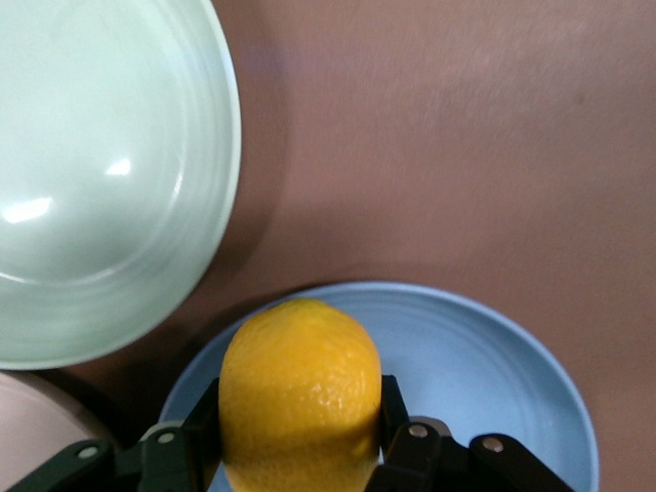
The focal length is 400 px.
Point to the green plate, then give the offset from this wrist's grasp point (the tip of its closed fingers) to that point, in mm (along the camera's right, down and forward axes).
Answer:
(104, 174), offset (-80, -89, -6)

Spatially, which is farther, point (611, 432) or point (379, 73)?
point (611, 432)

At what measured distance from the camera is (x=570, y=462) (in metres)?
0.170

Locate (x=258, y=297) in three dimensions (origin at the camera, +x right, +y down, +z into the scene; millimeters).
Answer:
(-33, 23, 181)

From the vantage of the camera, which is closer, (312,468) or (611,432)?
(312,468)

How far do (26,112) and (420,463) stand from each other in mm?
185

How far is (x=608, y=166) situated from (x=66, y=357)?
23.4 centimetres

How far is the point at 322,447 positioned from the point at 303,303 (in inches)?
1.94

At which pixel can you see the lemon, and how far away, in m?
(300, 390), 0.122 m

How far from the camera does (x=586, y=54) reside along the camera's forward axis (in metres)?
0.156

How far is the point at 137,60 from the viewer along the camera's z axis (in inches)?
5.77

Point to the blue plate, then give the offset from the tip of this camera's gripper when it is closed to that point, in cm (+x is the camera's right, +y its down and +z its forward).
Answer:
(491, 359), offset (7.9, -1.2, 0.3)

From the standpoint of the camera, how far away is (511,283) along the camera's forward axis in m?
0.177

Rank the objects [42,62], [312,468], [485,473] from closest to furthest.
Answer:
[485,473] → [312,468] → [42,62]

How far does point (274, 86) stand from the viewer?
0.531ft

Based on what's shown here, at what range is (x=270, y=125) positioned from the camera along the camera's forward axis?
0.542 feet

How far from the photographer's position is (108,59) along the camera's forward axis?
14.7 cm

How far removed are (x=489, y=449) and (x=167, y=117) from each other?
15.3cm

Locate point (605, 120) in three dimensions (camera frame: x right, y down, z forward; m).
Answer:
(0.113, -0.052, 0.161)

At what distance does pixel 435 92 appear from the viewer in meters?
0.161
